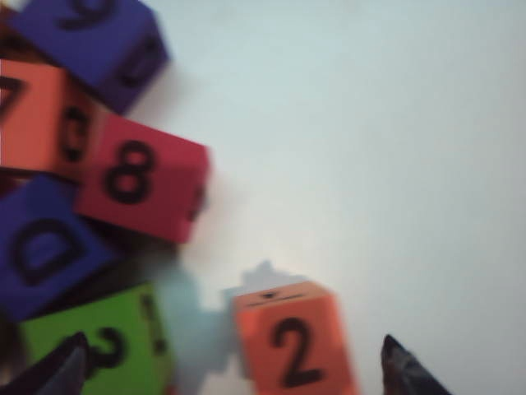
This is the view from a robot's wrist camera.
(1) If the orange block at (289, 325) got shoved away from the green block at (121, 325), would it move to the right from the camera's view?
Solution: yes
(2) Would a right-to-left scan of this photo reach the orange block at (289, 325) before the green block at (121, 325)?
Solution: yes
